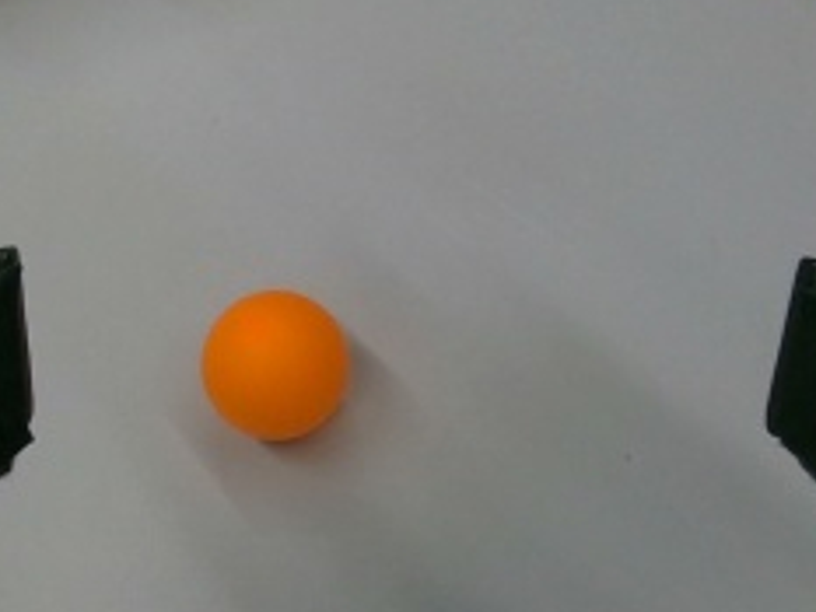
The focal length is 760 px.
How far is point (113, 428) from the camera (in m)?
0.222
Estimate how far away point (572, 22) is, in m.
0.334
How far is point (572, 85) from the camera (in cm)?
30.9
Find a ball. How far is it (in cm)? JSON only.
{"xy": [274, 368], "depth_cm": 19.5}
